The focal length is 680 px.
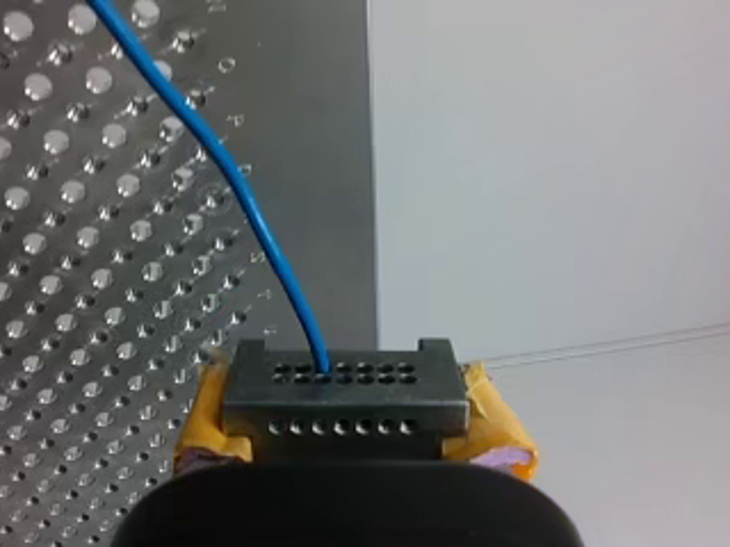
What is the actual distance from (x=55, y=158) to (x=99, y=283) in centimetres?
5.6

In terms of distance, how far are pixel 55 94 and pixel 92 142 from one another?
0.065 ft

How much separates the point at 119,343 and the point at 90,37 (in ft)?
0.43

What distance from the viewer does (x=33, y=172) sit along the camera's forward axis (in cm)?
24.6

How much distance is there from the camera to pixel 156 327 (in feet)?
0.97

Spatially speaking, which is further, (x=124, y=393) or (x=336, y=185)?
(x=124, y=393)

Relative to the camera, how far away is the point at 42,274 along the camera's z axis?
0.27 metres

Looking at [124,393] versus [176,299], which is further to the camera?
[124,393]

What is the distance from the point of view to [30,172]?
0.805 ft

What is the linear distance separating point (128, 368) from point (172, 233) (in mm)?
75

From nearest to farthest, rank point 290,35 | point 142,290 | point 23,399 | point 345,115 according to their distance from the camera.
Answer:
point 290,35 < point 345,115 < point 142,290 < point 23,399

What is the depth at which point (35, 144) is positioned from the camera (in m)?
0.24

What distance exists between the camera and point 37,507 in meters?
0.35

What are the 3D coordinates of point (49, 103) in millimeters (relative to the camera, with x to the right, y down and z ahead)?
(-108, -58, 233)

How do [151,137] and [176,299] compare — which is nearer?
[151,137]

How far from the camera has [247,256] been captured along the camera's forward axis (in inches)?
11.11

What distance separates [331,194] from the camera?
0.27 metres

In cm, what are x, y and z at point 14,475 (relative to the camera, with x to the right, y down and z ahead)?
(-17.5, 10.1, 33.4)

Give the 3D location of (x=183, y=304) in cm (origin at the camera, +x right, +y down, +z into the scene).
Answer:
(-7.8, 1.3, 29.0)

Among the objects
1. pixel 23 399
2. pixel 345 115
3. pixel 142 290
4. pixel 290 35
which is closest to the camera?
pixel 290 35

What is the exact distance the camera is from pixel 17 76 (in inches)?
8.88

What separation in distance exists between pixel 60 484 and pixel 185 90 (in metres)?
0.22

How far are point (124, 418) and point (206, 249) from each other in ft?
0.34
